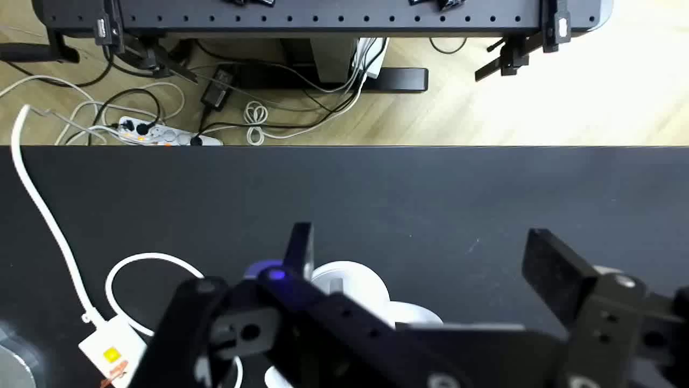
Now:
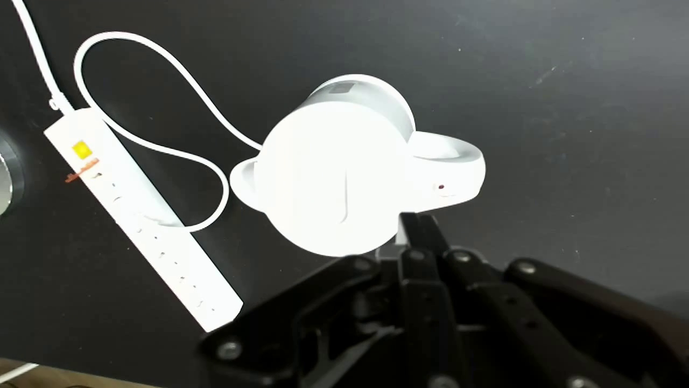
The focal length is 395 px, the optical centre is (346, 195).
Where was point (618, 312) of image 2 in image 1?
on the gripper
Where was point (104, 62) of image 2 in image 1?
[132, 277]
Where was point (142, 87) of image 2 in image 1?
[164, 292]
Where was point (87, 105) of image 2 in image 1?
[115, 314]
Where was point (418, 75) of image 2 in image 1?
[383, 256]
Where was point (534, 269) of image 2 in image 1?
on the gripper
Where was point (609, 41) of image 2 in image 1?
[509, 218]
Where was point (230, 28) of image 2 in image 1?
[237, 240]
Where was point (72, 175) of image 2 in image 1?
[104, 381]
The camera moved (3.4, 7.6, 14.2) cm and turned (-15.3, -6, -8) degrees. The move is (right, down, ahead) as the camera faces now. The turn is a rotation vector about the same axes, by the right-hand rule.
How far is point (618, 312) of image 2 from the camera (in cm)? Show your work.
Same point in image 1: it moves with the camera, so can't triangulate
Depth by eye ≈ 10.0 cm
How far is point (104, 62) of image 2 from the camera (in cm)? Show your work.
Same point in image 1: (132, 277)
Lens distortion: small
With the camera's turn undone = (132, 277) rotated by (15.3, 6, 8) degrees = (183, 143)
Parallax in y = 143 - 62 = 81 px
Pixels from centre = 143 - 195 = -52 px
Depth = (focal length · move down - pixels from centre · move ahead) / parallax = (395 · 7.6 - (-52) · 14.2) / 81 = (3002 - (-738.4)) / 81 = 3740.4 / 81 = 46.2 cm
